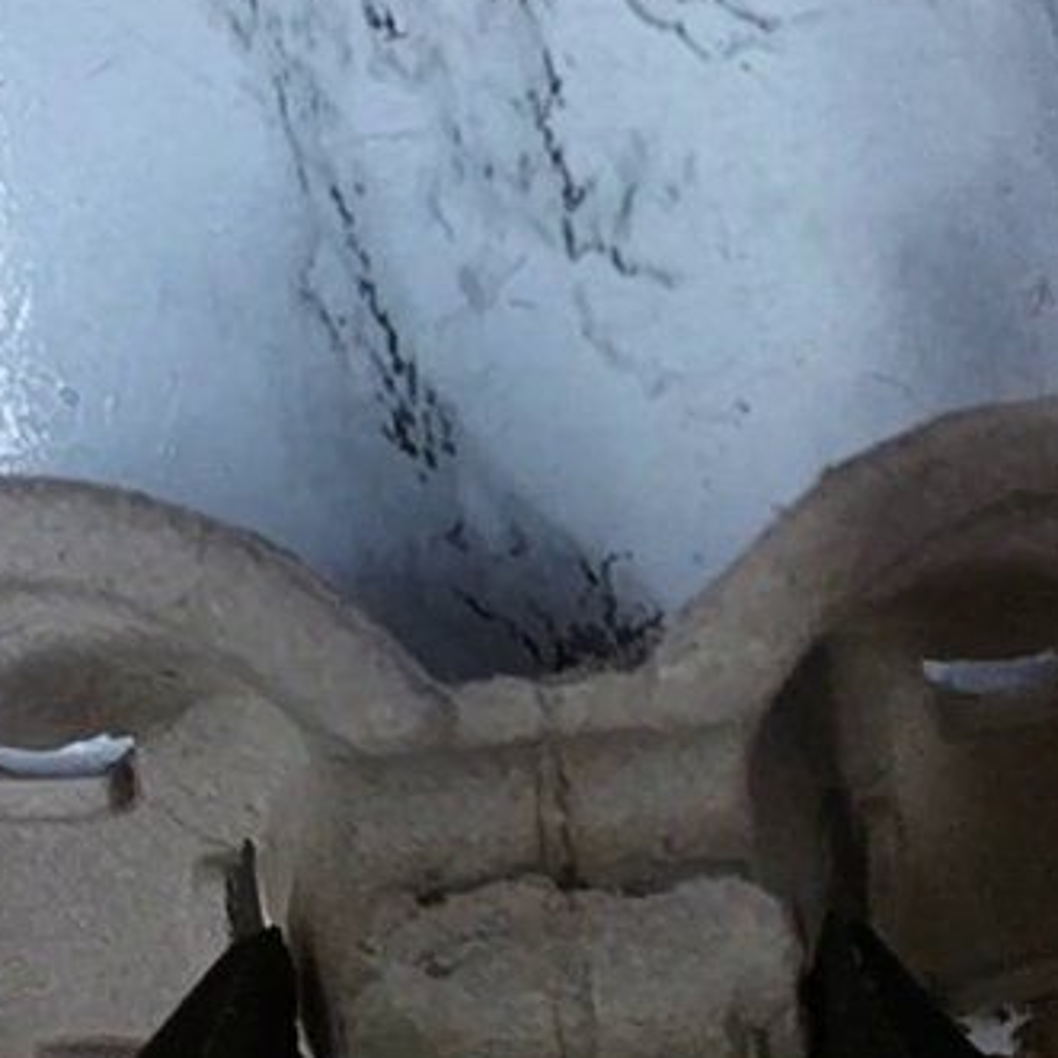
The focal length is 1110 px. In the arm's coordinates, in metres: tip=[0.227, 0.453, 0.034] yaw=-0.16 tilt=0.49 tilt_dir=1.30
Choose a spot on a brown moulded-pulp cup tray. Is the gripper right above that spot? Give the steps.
Brown moulded-pulp cup tray: at (548, 893)
Spot straight below the gripper: (552, 987)
Gap right in the picture ≈ -0.001 m
Gap up in the picture ≈ 0.019 m
Picture right, in the arm's axes = (cos(yaw), sin(yaw)) = (cos(-0.16), sin(-0.16)) = (0.987, -0.159)
Picture up, in the arm's axes = (-sin(yaw), cos(yaw)) = (0.159, 0.987)
Move = gap right × picture right + gap up × picture up = -0.001 × (0.987, -0.159) + 0.019 × (0.159, 0.987) = (0.002, 0.019) m
New position = tip + move = (0.227, 0.453) + (0.002, 0.019) = (0.229, 0.472) m
Length of the move = √(0.002² + 0.019²) = 0.019 m
Lined up (within 0.02 m)? 0.019 < 0.02, so yes
